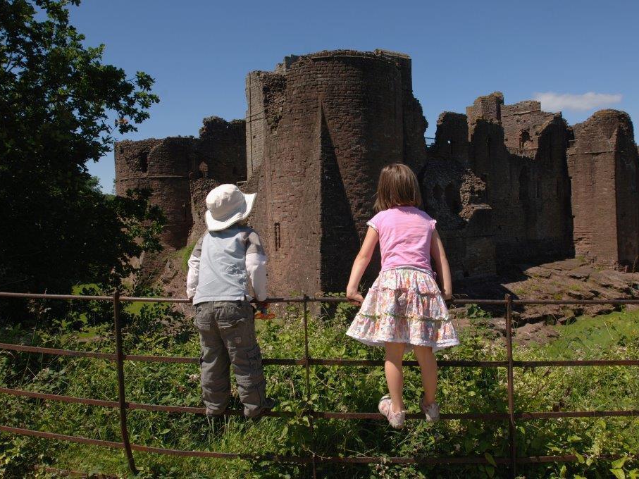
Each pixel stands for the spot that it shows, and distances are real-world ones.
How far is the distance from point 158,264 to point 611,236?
21.7 metres

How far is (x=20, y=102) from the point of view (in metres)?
11.5

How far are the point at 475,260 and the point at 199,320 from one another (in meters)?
19.2

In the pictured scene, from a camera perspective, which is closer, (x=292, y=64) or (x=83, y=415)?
(x=83, y=415)

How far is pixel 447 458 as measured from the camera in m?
3.86

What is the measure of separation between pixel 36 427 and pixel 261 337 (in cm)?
209

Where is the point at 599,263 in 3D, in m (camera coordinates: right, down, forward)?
(12.67, 1.10, 25.45)

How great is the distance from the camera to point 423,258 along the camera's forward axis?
3.76m

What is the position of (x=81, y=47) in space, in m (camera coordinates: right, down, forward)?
(-5.36, -4.33, 12.82)

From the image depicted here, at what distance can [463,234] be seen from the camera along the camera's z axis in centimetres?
2145

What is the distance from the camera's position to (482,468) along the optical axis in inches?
155

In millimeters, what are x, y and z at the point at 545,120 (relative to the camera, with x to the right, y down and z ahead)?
(11907, -6251, 29613)

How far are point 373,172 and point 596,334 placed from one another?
26.4ft

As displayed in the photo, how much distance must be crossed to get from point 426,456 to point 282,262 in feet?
38.7

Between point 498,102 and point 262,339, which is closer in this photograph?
point 262,339

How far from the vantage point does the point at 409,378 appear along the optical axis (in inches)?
176

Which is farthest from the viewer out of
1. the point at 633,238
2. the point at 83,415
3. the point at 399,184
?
the point at 633,238

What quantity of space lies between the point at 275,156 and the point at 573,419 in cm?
1225

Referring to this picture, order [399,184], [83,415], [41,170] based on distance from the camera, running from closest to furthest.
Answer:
[399,184] < [83,415] < [41,170]

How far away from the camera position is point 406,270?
3732 millimetres

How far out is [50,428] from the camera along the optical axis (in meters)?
4.57

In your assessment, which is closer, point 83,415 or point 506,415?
point 506,415

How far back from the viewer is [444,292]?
3.82 meters
